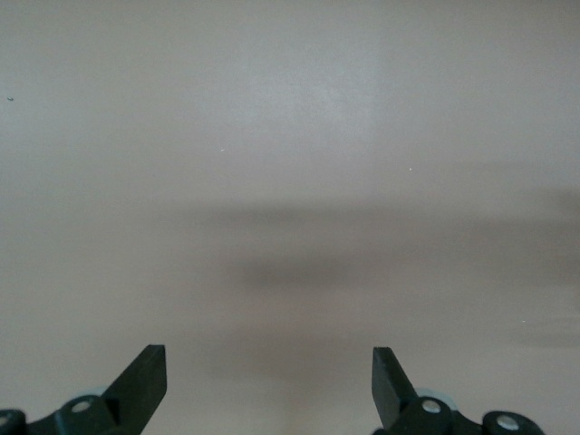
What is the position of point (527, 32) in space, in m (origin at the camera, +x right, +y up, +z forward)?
(0.313, 0.252, 0.464)

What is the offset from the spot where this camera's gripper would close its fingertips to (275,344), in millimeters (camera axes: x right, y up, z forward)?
(-18, -141, 414)

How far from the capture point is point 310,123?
499 millimetres

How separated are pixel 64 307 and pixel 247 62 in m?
0.49

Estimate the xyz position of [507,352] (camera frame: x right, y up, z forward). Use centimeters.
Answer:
(35.1, -21.3, 56.8)

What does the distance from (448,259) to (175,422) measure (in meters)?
0.54

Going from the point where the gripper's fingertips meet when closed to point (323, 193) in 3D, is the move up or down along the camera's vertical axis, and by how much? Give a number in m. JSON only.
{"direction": "up", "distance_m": 0.104}

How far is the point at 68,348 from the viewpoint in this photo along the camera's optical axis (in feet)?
1.94

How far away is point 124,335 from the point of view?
583 mm

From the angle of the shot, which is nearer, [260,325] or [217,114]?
[217,114]

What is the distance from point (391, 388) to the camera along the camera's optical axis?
11.7cm

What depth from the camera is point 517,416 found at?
98 millimetres

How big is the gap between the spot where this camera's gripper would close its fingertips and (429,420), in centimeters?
8.3

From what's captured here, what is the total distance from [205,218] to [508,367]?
0.55 m

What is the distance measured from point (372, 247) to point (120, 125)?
1.359 ft

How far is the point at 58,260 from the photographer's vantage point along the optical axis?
55.7 centimetres

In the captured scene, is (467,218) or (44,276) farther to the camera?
(44,276)

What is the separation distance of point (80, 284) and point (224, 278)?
0.24 meters

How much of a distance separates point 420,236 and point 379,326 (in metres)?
0.16

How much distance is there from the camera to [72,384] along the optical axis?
1.990 ft

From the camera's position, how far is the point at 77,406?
4.05 inches

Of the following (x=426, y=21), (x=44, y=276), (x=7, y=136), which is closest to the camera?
(x=426, y=21)

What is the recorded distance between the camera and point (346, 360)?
58.0cm

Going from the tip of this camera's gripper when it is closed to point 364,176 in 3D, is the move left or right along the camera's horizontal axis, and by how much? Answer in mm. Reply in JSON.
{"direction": "right", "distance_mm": 115}

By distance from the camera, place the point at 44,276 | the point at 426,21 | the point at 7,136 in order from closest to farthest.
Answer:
the point at 426,21 → the point at 7,136 → the point at 44,276

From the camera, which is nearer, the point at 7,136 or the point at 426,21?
the point at 426,21

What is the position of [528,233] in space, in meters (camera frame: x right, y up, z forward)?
(0.355, -0.018, 0.524)
